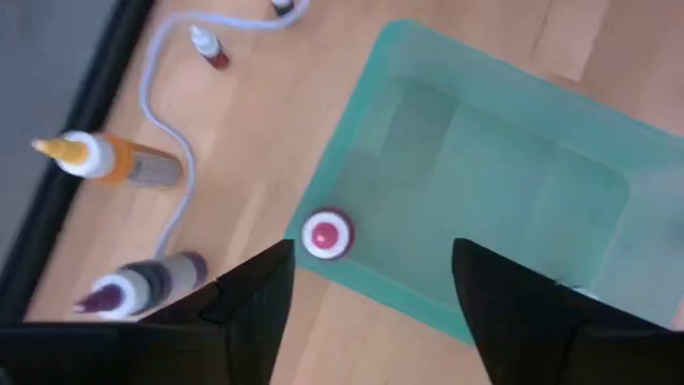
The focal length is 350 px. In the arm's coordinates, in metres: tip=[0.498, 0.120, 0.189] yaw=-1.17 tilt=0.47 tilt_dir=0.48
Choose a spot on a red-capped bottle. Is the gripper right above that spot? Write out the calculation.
Red-capped bottle: at (326, 234)
Spot straight below the gripper: (366, 245)
Gap right in the image ≈ -0.025 m
Gap up in the image ≈ 0.008 m
Image right, in the arm's axes = (cos(yaw), sin(yaw)) = (cos(-1.17), sin(-1.17)) = (0.390, -0.921)
Image up, in the arm's axes = (-sin(yaw), cos(yaw)) = (0.921, 0.390)
Move = gap right × image right + gap up × image up = -0.025 × (0.390, -0.921) + 0.008 × (0.921, 0.390) = (-0.002, 0.026) m
New position = tip + move = (0.498, 0.120) + (-0.002, 0.026) = (0.496, 0.146) m
Distance to move = √((-0.002)² + 0.026²) = 0.026 m
Lined up (within 0.02 m)? 0.026 ≥ 0.02, so no
